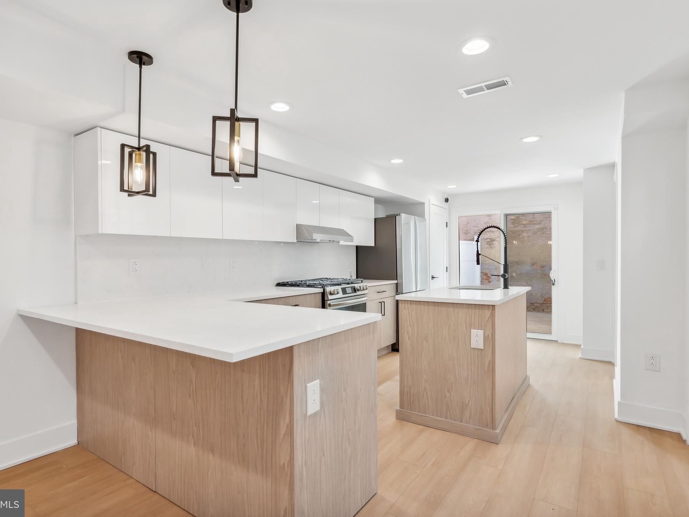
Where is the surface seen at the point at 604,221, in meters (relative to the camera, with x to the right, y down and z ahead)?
(2.93, -0.42, 4.67)

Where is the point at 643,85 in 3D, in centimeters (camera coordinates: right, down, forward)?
(184, -107, 255)

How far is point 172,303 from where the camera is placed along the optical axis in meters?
2.52

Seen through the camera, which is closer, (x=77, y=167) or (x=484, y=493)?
(x=484, y=493)

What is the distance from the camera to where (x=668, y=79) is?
8.11 feet

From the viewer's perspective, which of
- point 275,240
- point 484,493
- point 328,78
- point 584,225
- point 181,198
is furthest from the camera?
point 584,225

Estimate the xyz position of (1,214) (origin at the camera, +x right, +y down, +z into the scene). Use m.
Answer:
(-1.99, -0.26, 2.24)

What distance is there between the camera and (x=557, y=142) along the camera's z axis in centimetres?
376

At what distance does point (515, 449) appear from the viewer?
98.0 inches

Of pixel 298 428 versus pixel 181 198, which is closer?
pixel 298 428

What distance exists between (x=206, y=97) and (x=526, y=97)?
2.13m

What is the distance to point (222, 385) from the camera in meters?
1.64

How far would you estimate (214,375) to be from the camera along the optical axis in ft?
5.49

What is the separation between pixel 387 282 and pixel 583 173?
2.61 meters

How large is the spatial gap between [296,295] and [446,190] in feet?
12.3

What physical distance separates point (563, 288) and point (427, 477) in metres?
4.45

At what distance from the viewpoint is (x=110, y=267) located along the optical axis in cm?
273

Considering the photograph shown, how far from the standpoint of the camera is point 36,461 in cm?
229

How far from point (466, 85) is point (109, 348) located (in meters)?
2.63

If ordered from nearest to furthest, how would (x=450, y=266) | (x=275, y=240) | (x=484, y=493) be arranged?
(x=484, y=493) < (x=275, y=240) < (x=450, y=266)

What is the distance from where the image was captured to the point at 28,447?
7.61ft

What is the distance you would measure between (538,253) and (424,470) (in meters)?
4.57

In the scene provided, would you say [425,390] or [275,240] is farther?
[275,240]
